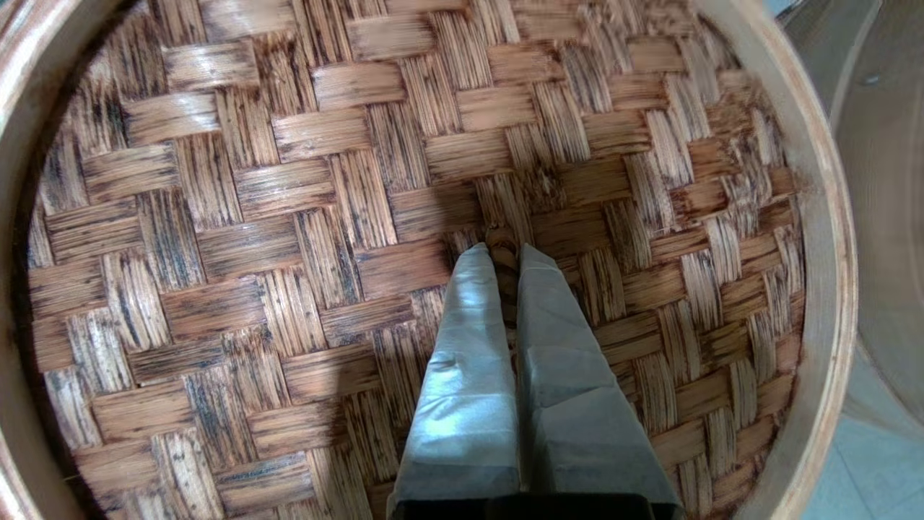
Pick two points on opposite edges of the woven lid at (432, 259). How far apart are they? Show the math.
True size ≈ 25.5 cm
Edge pixels: (28, 259), (801, 259)
Apparent size = 801 - 28 = 773 px
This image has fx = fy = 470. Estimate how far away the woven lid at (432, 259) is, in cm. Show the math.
Distance from the camera = focal length · true size / apparent size = 470 · 25.5 / 773 = 15.5 cm
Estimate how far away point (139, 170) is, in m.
0.136
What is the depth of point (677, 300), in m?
0.167
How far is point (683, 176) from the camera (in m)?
0.168
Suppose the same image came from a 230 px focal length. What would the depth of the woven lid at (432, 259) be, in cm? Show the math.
Distance from the camera = focal length · true size / apparent size = 230 · 25.5 / 773 = 7.6 cm
